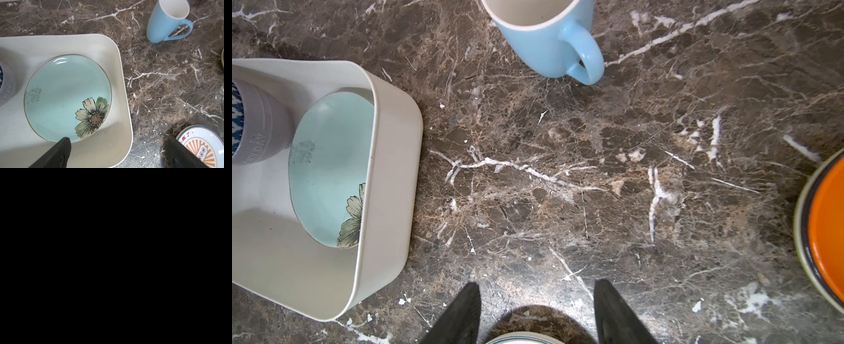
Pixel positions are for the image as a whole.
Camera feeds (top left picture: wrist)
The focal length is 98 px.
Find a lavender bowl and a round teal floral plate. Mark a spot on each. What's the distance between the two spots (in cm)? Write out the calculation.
Lavender bowl: at (8, 88), depth ≈ 19.6 cm
Round teal floral plate: at (64, 97), depth ≈ 25.6 cm
Difference in the image plane ≈ 8.3 cm
Depth difference = 25.6 - 19.6 = 6.0 cm
Total distance = √(difference in the image plane² + depth difference²) = √(8.3² + 6.0²) = 10.2 cm
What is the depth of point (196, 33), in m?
0.38
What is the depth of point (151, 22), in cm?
28.7
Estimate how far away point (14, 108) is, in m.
0.23
